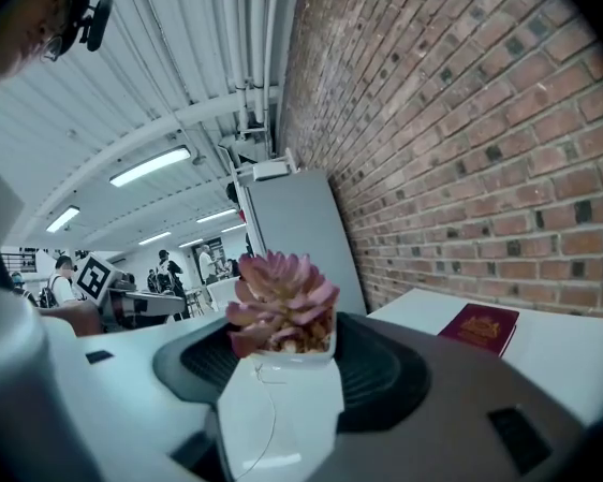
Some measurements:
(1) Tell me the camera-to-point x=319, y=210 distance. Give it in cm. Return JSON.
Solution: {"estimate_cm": 97.1}
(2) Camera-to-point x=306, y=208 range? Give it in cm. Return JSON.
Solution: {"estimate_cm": 95.4}
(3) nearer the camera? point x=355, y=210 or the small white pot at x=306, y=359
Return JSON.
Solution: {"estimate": "small white pot at x=306, y=359"}
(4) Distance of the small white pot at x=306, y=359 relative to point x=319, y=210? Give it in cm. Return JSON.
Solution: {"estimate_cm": 93.3}
